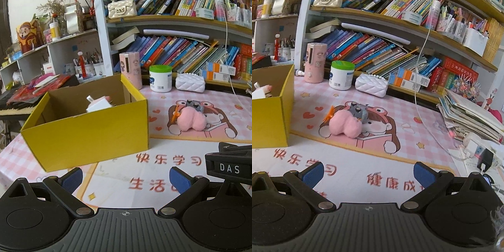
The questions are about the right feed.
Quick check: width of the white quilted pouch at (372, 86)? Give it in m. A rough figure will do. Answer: Maybe 0.12 m.
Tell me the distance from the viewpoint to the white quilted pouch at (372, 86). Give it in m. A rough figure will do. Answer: 0.52 m or so.
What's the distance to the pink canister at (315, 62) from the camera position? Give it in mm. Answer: Depth: 488 mm.
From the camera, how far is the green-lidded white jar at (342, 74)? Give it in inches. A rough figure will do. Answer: Estimated at 19 in.
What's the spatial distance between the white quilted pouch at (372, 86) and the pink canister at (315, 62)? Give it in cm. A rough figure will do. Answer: Roughly 24 cm in a straight line.
